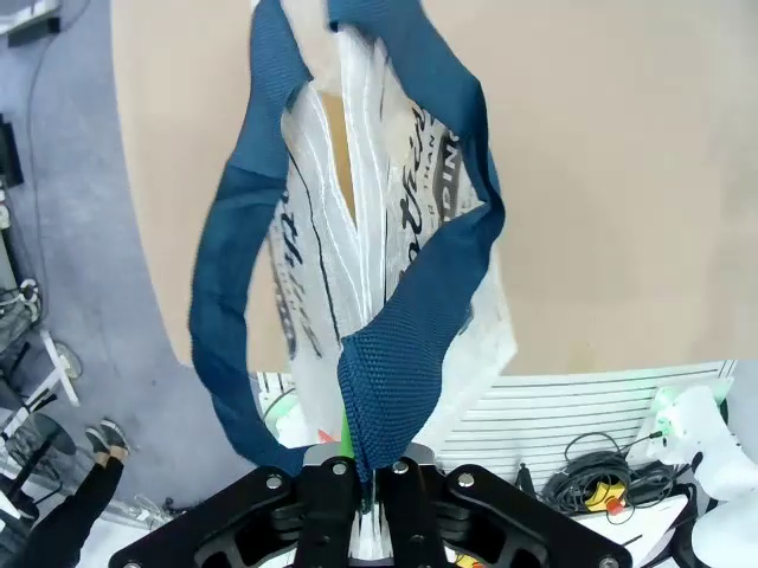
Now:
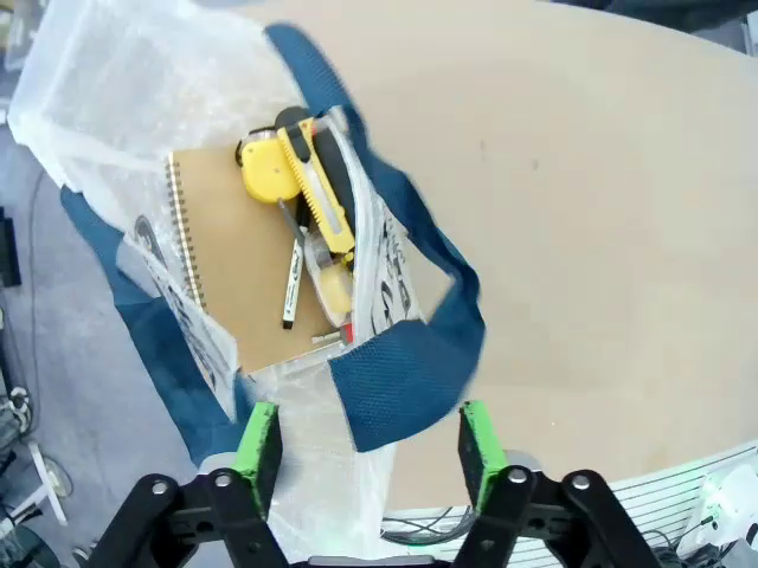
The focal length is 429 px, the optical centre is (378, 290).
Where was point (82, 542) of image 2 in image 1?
[93, 421]
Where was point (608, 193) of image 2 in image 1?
[520, 83]
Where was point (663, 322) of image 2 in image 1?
[585, 221]
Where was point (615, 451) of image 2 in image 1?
[532, 344]
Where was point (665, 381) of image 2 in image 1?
[587, 282]
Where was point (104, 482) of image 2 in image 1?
[110, 359]
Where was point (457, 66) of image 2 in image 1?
out of view
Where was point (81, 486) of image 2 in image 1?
[89, 366]
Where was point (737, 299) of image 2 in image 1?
[681, 211]
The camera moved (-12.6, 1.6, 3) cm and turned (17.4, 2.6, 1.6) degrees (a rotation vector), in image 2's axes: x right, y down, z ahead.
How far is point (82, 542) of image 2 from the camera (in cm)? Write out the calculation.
In image 1: (93, 421)
Lens distortion: too large to triangulate
Estimated depth: about 156.3 cm
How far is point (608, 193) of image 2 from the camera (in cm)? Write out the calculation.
In image 1: (520, 83)
Lens distortion: too large to triangulate
Estimated depth: about 41.2 cm
